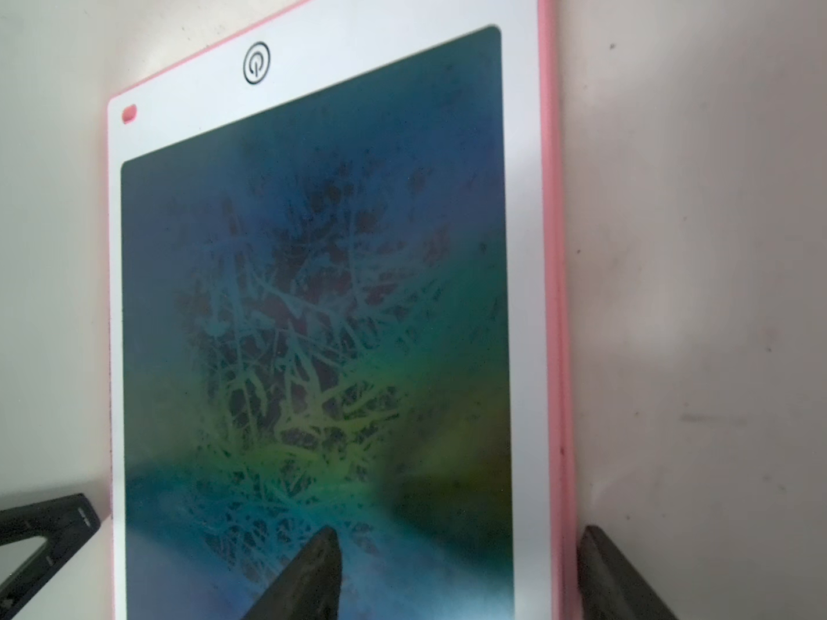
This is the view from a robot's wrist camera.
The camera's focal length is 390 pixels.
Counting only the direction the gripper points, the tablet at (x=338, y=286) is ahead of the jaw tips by 45 mm.
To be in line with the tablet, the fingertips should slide 36 mm to the left.
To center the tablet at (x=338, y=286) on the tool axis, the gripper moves 36 mm to the left and 50 mm up.
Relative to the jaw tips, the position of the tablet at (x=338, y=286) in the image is higher.
